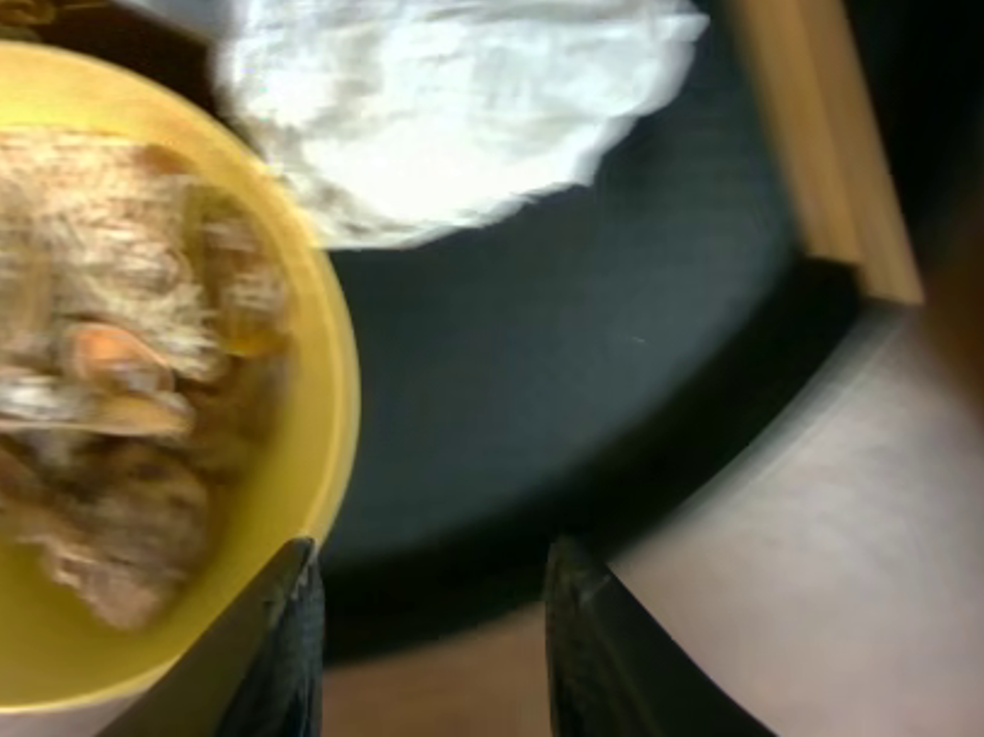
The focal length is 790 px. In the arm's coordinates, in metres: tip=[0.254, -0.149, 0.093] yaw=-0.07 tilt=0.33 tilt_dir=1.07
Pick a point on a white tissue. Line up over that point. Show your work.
White tissue: pixel (464, 35)
Spot straight below the gripper: (382, 378)
Offset right in the image ≈ 0.009 m
Offset up in the image ≈ 0.070 m
Image right, in the arm's axes = (cos(yaw), sin(yaw)) = (cos(-0.07), sin(-0.07)) = (0.998, -0.070)
Image up, in the arm's axes = (-sin(yaw), cos(yaw)) = (0.070, 0.998)
Move = offset right * image right + offset up * image up = 0.009 * (0.998, -0.070) + 0.070 * (0.070, 0.998) = (0.014, 0.069) m
Target = tip + move = (0.254, -0.149) + (0.014, 0.069) = (0.268, -0.080) m
Distance to move = sqrt(0.014^2 + 0.069^2) = 0.070 m
Lined up already (within 0.02 m)? 0.070 >= 0.02, so no
